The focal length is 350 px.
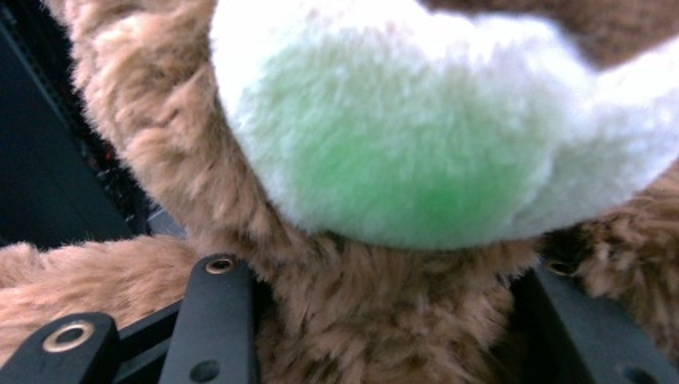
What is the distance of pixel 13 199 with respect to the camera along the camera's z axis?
1.31m

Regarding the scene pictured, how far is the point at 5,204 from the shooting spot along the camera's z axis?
1.28 meters

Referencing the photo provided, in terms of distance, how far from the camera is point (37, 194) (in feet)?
4.54
